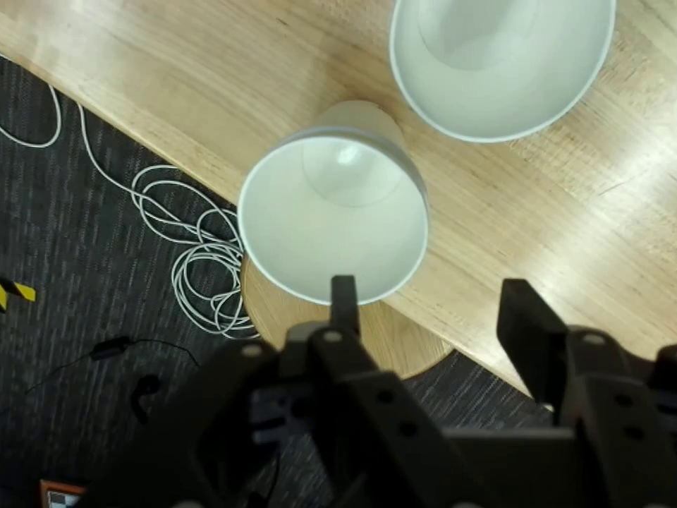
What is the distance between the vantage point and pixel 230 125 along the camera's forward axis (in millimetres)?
305

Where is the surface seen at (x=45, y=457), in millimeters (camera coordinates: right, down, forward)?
(-1192, 829, 2107)

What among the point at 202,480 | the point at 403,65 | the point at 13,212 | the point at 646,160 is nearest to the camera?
the point at 202,480

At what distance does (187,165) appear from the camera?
32.3 cm

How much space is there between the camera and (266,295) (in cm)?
73.3

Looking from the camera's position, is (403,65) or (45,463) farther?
(45,463)

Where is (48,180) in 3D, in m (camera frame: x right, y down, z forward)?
(-0.818, -0.208, 1.460)

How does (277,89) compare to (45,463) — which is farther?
(45,463)

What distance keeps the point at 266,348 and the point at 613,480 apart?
0.235 feet

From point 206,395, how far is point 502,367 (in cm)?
29.8

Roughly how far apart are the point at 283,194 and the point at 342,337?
0.12 metres

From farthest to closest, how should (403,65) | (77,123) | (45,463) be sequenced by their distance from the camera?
(45,463)
(77,123)
(403,65)

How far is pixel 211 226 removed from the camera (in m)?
1.45

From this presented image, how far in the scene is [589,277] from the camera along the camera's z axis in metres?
0.32

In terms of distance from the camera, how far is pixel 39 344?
5.874 feet

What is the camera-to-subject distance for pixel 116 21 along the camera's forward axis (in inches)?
11.22

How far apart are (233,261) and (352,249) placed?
129.4 centimetres

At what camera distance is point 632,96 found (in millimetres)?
266

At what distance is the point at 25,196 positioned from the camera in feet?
4.92

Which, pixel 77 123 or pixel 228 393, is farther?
pixel 77 123

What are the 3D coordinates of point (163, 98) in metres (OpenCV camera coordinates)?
(-0.102, -0.091, 0.303)

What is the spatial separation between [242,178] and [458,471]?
0.27 metres

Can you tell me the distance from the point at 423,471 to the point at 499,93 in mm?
206
